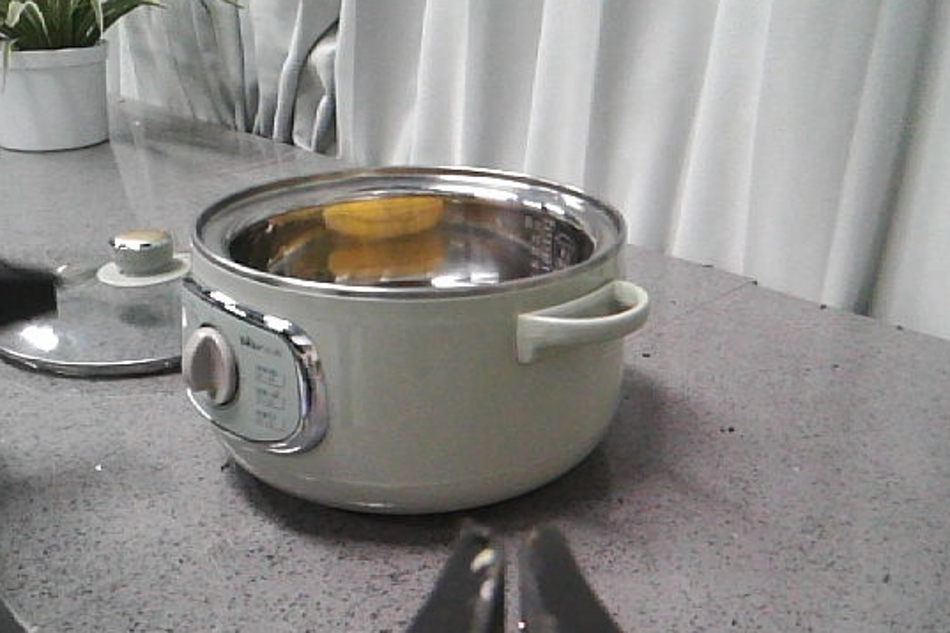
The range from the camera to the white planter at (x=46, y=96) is 1.133 m.
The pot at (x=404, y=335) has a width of 0.215 m.
